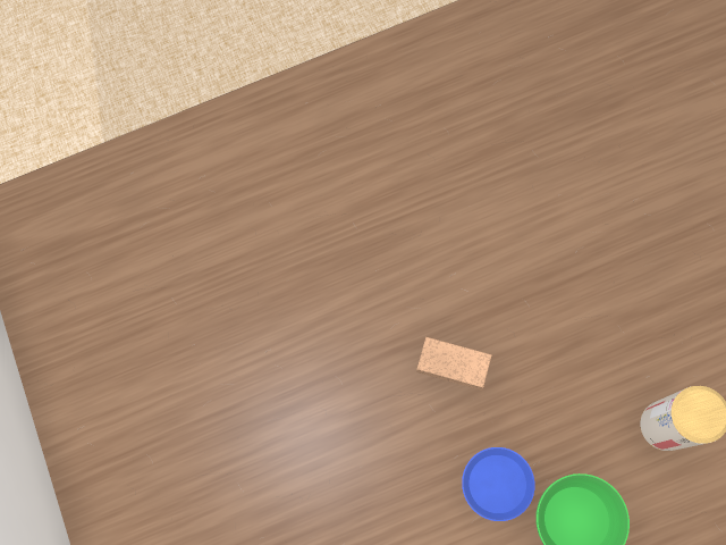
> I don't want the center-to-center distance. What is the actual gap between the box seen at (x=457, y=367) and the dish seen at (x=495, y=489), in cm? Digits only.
6.2
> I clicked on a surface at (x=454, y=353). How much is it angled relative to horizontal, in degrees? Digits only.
0
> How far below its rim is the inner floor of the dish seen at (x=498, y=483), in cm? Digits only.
0.9
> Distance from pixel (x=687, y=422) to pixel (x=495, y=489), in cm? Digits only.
22.1
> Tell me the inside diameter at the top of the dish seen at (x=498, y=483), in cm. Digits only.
7.3
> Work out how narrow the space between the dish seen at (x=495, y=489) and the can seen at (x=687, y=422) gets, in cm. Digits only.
12.4
